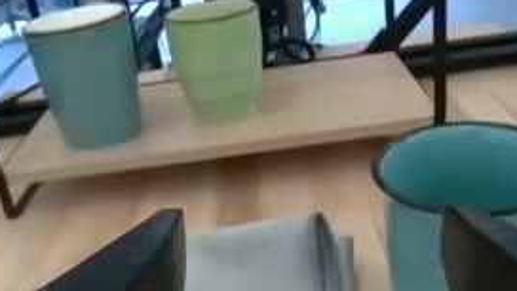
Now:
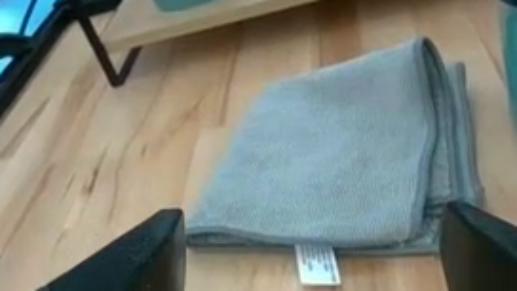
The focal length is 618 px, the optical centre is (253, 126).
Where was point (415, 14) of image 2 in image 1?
[312, 178]
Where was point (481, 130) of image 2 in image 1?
out of view
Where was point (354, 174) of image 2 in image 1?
out of view
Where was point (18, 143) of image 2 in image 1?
out of view
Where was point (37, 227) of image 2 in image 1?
out of view
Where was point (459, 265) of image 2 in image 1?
on the gripper
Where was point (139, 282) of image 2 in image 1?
on the gripper
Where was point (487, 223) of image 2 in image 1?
on the gripper
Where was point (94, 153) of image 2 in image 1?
out of view
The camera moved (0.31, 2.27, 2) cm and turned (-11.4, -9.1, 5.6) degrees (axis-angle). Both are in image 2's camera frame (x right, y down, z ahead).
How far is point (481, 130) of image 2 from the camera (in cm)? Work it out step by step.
In image 1: out of view, so can't triangulate
Estimated depth ≈ 37.7 cm
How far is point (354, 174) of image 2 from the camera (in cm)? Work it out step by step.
In image 1: out of view, so can't triangulate
Estimated depth ≈ 35.5 cm
